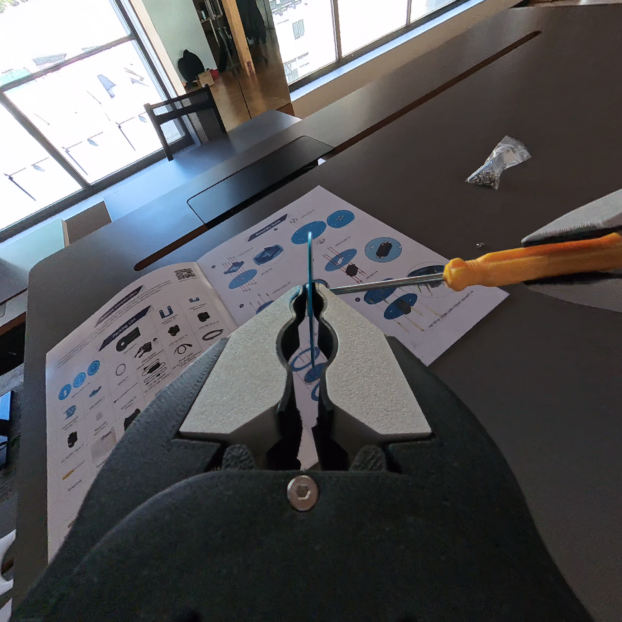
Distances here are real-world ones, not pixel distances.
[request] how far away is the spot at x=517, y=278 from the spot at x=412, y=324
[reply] about 11.5 cm
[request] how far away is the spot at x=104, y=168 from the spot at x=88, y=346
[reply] about 340.2 cm
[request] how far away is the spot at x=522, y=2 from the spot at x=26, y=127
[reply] about 687.4 cm
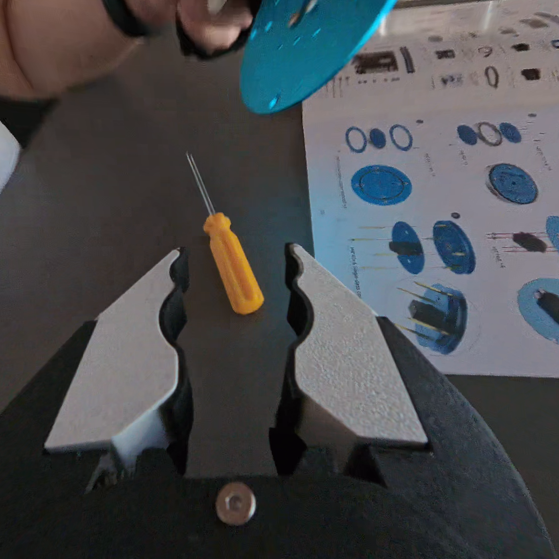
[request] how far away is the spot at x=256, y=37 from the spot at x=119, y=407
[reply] about 15.2 cm
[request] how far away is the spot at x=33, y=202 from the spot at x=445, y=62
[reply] about 35.4 cm
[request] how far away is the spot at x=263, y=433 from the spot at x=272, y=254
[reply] about 10.2 cm
